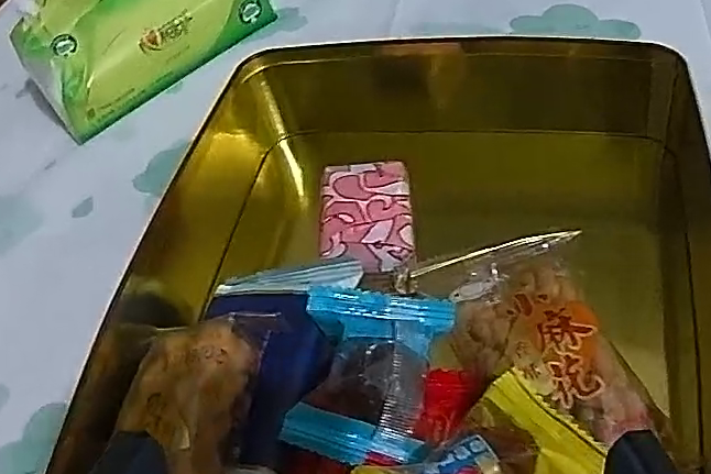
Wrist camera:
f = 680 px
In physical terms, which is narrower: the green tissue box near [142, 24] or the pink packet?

pink packet

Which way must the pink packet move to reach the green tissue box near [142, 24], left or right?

left

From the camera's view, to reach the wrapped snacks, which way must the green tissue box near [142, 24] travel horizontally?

right

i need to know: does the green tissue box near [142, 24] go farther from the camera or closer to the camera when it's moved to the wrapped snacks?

closer

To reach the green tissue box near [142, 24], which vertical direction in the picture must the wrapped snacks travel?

up

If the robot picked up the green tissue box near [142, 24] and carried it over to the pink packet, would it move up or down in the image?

down

